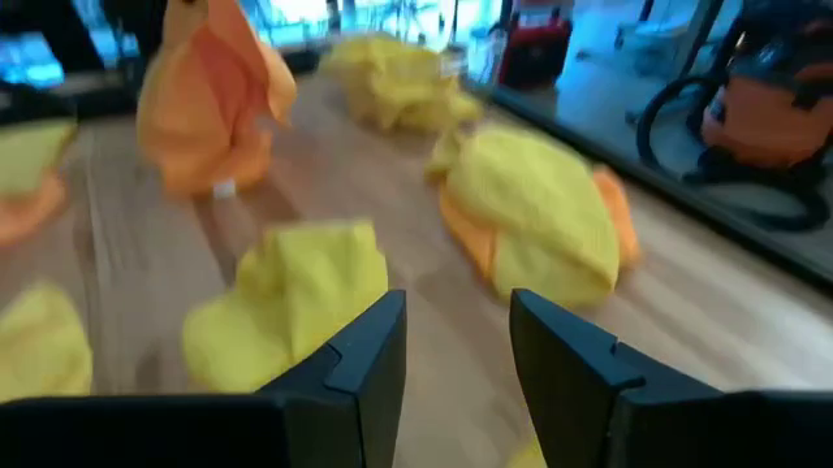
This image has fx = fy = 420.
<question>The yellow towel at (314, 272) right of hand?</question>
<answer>no</answer>
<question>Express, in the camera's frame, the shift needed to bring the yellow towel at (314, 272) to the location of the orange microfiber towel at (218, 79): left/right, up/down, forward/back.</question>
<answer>12.6 cm left, 17.6 cm up and 12.3 cm forward</answer>
